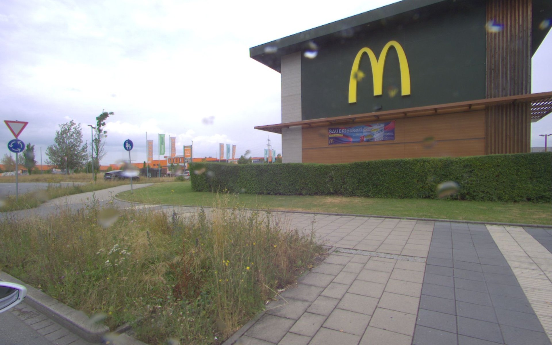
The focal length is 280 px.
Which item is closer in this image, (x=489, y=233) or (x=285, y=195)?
(x=489, y=233)

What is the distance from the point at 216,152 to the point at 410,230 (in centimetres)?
6475

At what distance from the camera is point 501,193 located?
8.53 meters

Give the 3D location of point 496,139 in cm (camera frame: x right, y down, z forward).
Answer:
(1044, -175, 1337)

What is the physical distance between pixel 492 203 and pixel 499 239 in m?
4.51

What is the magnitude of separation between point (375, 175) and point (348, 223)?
15.0 feet

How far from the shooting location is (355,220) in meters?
6.82

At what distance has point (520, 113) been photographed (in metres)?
12.9

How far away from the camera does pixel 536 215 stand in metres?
6.51

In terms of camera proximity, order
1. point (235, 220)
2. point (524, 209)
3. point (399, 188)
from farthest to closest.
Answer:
1. point (399, 188)
2. point (524, 209)
3. point (235, 220)

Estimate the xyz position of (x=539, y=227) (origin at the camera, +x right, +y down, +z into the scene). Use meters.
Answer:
(5.04, 0.92, 5.39)

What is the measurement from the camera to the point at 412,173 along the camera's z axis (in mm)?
9836

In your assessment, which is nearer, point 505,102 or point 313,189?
point 313,189

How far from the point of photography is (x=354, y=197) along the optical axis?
1102 cm

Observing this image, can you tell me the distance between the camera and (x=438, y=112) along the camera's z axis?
48.1ft

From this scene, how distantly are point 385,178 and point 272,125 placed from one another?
10.2m

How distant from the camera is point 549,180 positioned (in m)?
7.97

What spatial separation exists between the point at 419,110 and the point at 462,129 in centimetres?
229

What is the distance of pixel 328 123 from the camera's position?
17904 millimetres

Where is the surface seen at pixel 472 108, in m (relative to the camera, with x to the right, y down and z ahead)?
(9.63, -3.27, 13.87)

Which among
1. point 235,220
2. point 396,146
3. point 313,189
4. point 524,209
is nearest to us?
point 235,220

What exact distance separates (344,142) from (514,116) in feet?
26.5

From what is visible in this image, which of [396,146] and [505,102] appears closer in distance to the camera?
[505,102]
